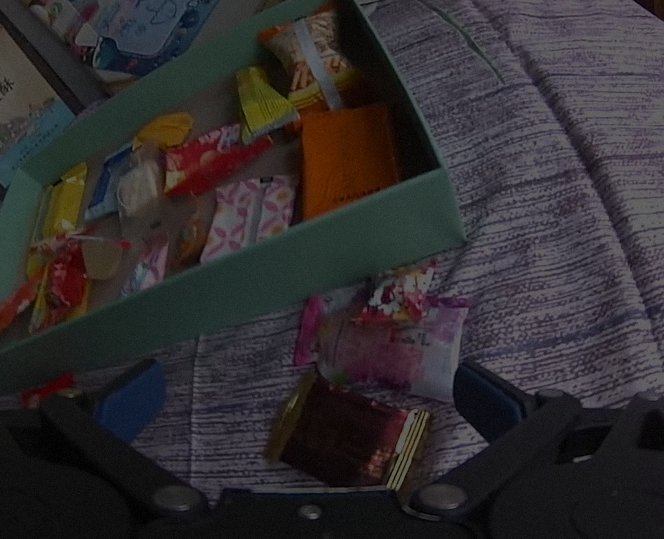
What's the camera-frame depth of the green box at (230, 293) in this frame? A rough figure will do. approximately 23 centimetres
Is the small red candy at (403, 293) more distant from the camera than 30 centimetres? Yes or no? no
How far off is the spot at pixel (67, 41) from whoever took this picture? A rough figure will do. approximately 41 centimetres
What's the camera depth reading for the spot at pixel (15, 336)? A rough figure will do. approximately 31 centimetres
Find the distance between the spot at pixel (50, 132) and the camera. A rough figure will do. approximately 49 centimetres
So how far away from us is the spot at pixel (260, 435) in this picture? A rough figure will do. approximately 22 centimetres
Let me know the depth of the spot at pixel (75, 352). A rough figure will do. approximately 26 centimetres
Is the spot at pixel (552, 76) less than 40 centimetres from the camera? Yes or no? yes
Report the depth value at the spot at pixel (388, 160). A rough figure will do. approximately 24 centimetres
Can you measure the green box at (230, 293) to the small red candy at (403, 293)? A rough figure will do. approximately 9 centimetres
